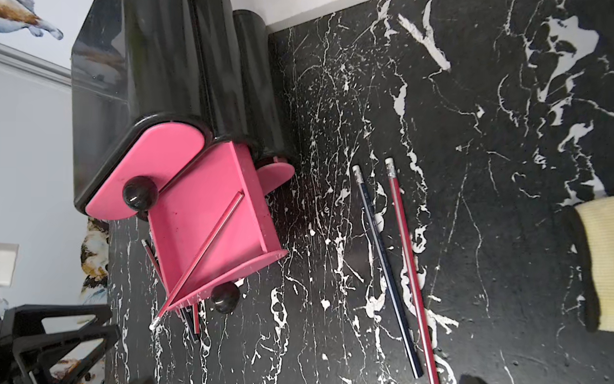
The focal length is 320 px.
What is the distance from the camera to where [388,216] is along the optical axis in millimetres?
303

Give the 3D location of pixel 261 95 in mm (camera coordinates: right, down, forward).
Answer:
(-52, -101, 370)

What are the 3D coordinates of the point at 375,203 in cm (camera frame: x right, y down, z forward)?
(6.7, 1.2, 31.4)

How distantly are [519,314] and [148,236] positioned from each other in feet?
1.999

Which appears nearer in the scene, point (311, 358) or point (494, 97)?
point (494, 97)

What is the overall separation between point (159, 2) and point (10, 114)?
2.223ft

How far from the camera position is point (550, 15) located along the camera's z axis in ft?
0.795

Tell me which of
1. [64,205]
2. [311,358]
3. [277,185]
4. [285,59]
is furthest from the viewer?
[64,205]

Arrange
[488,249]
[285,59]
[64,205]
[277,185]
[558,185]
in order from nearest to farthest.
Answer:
[558,185] < [488,249] < [277,185] < [285,59] < [64,205]

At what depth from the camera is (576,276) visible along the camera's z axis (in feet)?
0.689

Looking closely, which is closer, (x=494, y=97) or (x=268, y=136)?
(x=494, y=97)

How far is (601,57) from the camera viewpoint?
0.721 feet

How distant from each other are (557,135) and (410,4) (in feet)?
0.582

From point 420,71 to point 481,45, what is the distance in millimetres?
51

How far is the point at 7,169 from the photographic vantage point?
2.293 ft

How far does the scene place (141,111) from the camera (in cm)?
26.6

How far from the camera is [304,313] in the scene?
0.351 metres

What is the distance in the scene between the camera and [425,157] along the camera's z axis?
0.288m

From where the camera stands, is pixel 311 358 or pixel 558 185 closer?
pixel 558 185

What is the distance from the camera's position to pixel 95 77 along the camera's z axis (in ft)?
1.086

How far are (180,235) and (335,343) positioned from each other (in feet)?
0.721

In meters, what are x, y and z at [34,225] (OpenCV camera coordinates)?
(-0.609, 0.072, 0.708)

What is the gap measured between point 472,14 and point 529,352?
0.253 m
